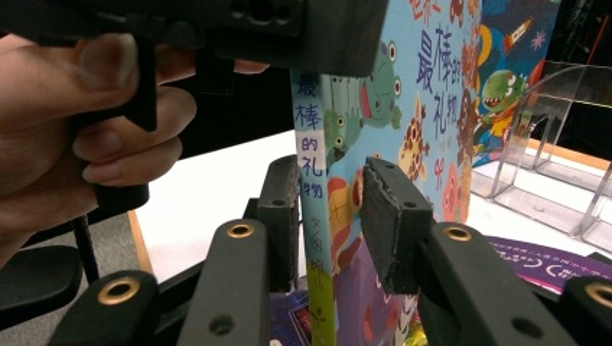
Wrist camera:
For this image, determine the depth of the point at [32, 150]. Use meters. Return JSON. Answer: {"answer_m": 0.123}
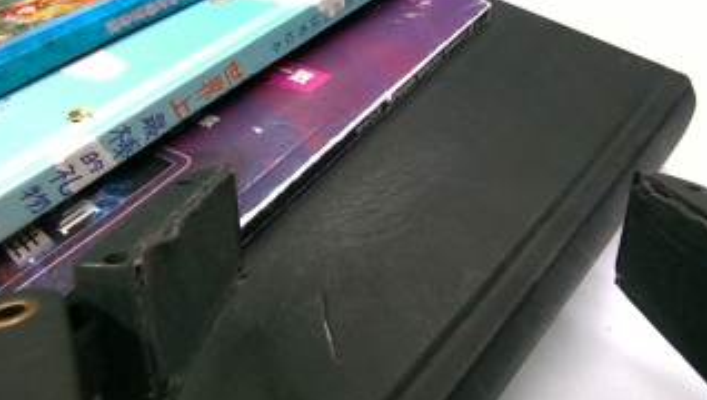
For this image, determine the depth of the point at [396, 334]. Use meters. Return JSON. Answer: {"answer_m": 0.107}
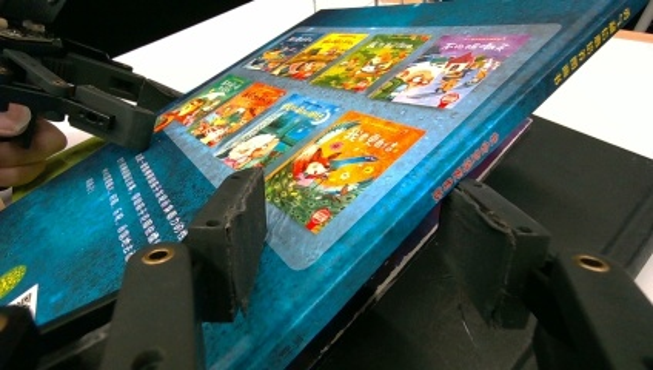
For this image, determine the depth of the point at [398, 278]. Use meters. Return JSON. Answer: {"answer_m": 0.140}
